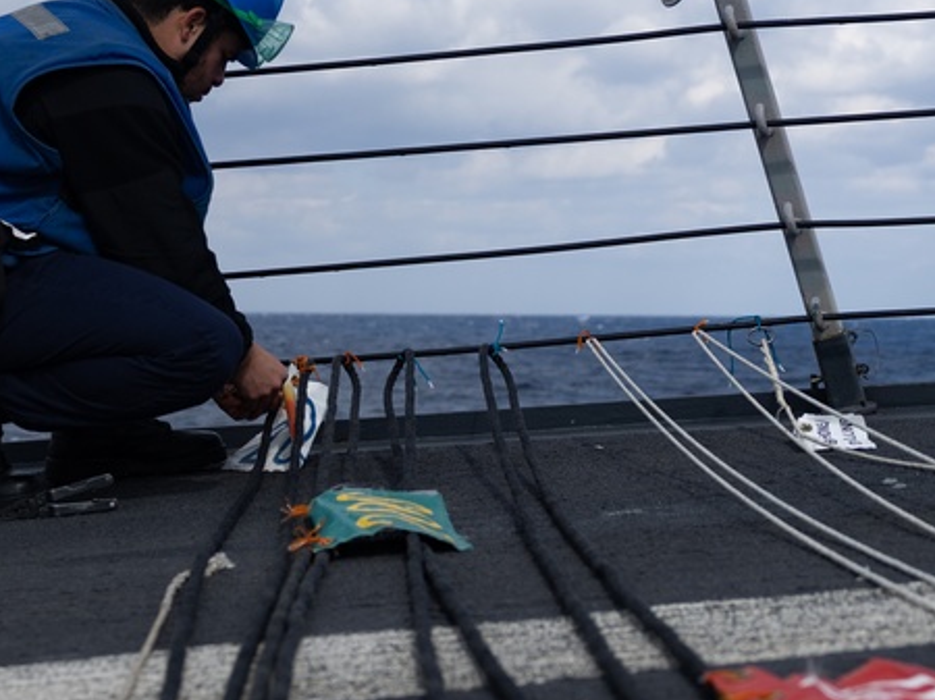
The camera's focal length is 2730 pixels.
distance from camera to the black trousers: 12.8 feet.
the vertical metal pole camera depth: 15.2 feet.
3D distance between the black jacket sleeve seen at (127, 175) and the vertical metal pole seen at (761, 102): 3.9 feet.
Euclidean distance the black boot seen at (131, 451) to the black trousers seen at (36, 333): 1.5 feet.
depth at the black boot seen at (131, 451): 14.1 feet.
